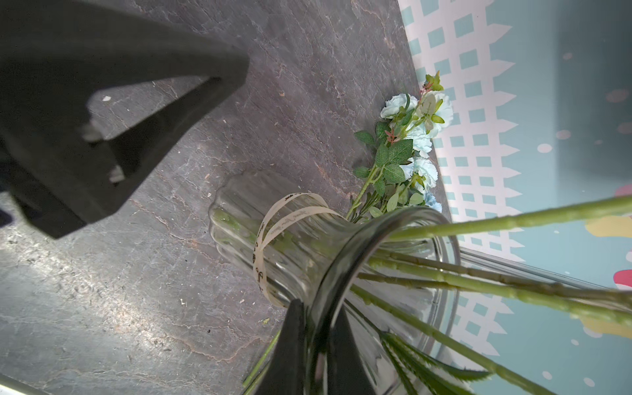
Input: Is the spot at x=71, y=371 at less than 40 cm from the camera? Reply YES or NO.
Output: YES
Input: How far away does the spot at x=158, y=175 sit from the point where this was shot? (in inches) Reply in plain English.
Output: The spot at x=158, y=175 lies at roughly 9.4 in from the camera.
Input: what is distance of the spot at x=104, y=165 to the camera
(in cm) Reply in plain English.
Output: The camera is separated from the spot at x=104, y=165 by 6.6 cm.
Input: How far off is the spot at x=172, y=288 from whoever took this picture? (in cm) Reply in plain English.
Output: The distance between the lens and the spot at x=172, y=288 is 25.7 cm.
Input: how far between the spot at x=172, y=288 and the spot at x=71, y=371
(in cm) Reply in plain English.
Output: Measured in 3D, the distance from the spot at x=172, y=288 to the spot at x=71, y=371 is 10.1 cm.
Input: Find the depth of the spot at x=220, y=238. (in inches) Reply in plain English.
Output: In this image, the depth of the spot at x=220, y=238 is roughly 10.4 in.
